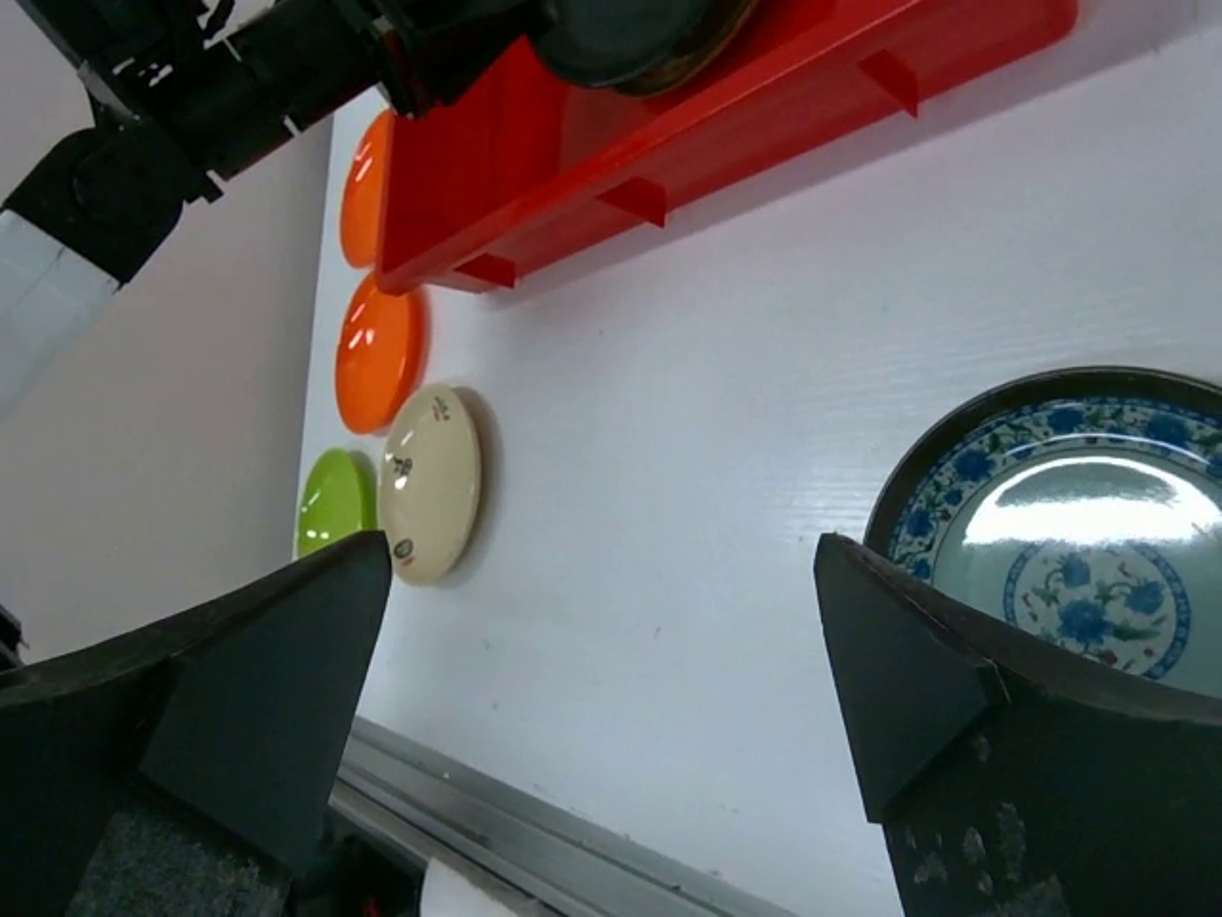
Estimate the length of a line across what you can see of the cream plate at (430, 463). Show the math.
Actual size ≈ 15.2 cm
Edges: (421, 585), (439, 384)
Apparent size = √((439 - 421)² + (585 - 384)²) = 202 px
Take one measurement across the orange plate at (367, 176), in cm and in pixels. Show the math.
Actual size ≈ 14.2 cm
Edges: (355, 266), (371, 122)
Apparent size = √((371 - 355)² + (266 - 122)²) = 145 px
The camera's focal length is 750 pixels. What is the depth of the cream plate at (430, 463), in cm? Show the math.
Distance = focal length · actual size / apparent size = 750 · 15.2 / 202 = 56.4 cm
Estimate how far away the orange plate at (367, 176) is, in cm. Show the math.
Distance = focal length · actual size / apparent size = 750 · 14.2 / 145 = 73.4 cm
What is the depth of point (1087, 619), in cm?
24.3
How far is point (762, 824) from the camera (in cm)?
32.8
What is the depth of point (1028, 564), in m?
0.26
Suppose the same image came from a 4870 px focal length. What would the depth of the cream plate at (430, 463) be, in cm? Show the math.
Distance = focal length · actual size / apparent size = 4870 · 15.2 / 202 = 366.5 cm
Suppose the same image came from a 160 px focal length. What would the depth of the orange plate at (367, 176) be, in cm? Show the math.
Distance = focal length · actual size / apparent size = 160 · 14.2 / 145 = 15.7 cm
